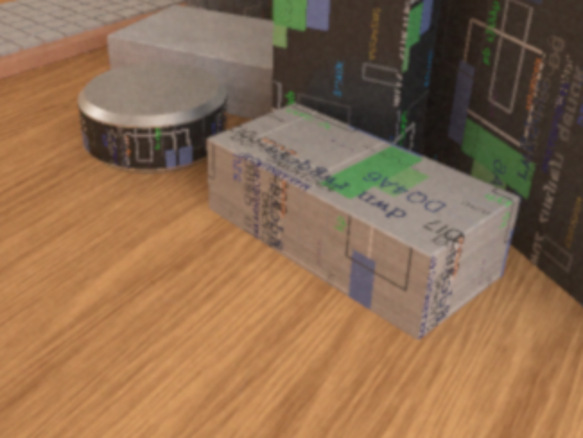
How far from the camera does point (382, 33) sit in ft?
1.070

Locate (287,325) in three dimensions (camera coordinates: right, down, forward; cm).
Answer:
(-0.2, 4.2, 28.7)

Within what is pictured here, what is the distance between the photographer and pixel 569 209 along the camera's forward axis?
11.79 inches

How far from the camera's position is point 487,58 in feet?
1.066

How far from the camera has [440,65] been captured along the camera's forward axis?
0.358 m

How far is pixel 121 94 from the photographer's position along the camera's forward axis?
0.384 m

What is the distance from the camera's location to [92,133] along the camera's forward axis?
1.230 ft

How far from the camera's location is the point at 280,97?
37.2 centimetres

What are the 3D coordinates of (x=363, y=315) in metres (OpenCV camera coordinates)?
(0.028, 0.038, 0.295)

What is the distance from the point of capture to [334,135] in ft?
1.105

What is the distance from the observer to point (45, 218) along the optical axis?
341 mm
